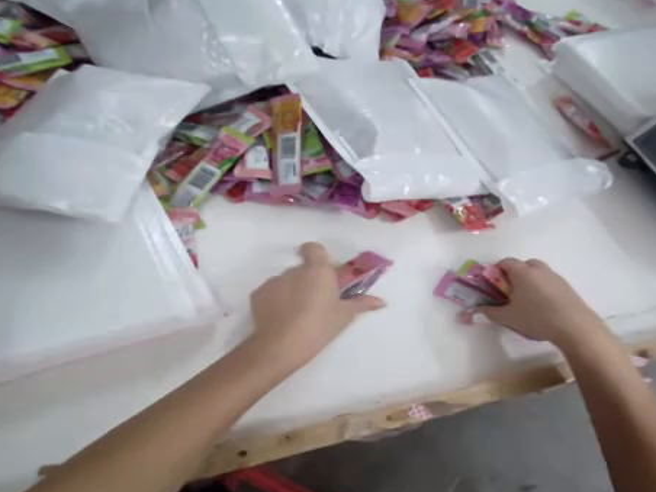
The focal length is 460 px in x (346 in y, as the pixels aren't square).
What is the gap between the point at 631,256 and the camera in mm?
467

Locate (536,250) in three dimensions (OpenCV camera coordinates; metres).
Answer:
(0.218, 0.006, 0.460)

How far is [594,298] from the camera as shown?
44.0 cm

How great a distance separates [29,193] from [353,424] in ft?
1.060

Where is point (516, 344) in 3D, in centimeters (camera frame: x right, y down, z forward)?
(17.5, 12.1, 39.8)

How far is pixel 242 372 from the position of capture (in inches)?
11.05

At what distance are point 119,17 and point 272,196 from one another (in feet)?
0.731

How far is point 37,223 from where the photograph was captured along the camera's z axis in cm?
40.1

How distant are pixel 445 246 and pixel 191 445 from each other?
31.4cm

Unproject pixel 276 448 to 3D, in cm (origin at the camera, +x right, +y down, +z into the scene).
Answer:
(-3.7, 19.0, 31.0)

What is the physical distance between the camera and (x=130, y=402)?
0.337 meters

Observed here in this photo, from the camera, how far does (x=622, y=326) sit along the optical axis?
16.72 inches

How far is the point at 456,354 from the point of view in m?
0.382

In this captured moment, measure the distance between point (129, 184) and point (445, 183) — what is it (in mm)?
262

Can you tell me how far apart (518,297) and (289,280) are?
7.62 inches

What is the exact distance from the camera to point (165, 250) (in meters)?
0.398

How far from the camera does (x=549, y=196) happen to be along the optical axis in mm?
480
